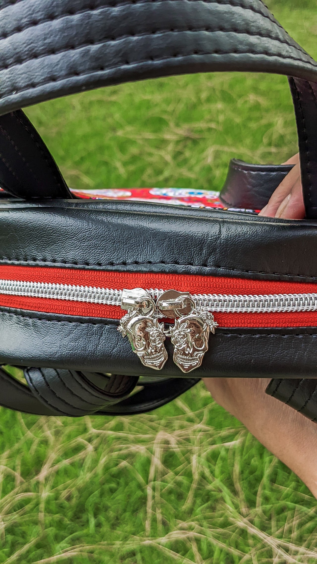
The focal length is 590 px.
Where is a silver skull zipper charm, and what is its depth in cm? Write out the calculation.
Position in the image: (143, 328)
Opposite edges: (131, 290), (157, 369)
Size in the image = √((157 - 131)² + (369 - 290)²) = 83 px
Actual size ≈ 3.9 cm
Distance from the camera = focal length × actual size / size in the image = 590 × 3.9 / 83 = 27.7 cm
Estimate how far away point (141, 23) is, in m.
0.225
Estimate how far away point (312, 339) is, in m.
0.288
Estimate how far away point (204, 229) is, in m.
0.274
